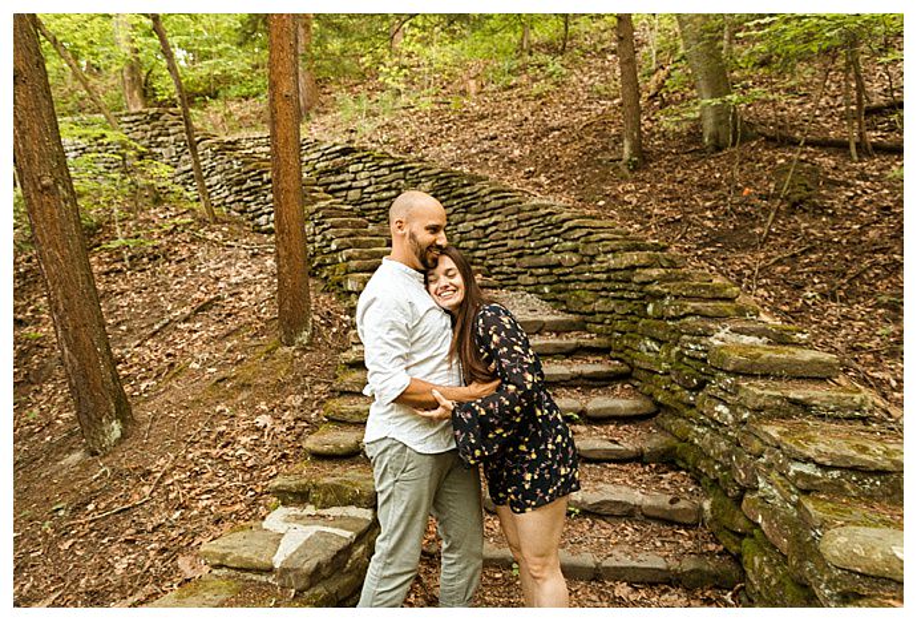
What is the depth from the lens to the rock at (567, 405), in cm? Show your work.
Opposite edges: (557, 406), (584, 406)
Physical size across the view ≈ 22.8 cm
Apparent size = 584 − 557 = 27 px
Focal length ≈ 480 px
Depth = focal length × physical size ÷ apparent size = 480 × 22.8 ÷ 27 = 405.3 cm
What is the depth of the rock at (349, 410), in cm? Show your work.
Opposite edges: (323, 408), (368, 412)
Physical size across the view ≈ 37.3 cm
Apparent size = √((368 − 323)² + (412 − 408)²) = 45 px
Depth = focal length × physical size ÷ apparent size = 480 × 37.3 ÷ 45 = 397.9 cm
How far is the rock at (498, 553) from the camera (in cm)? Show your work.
Opposite edges: (483, 556), (512, 556)
Physical size across the view ≈ 19.2 cm
Apparent size = 512 − 483 = 29 px
Depth = focal length × physical size ÷ apparent size = 480 × 19.2 ÷ 29 = 317.8 cm
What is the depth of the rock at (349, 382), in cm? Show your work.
Opposite edges: (333, 384), (366, 384)
Physical size across the view ≈ 29.9 cm
Apparent size = 366 − 333 = 33 px
Depth = focal length × physical size ÷ apparent size = 480 × 29.9 ÷ 33 = 434.9 cm
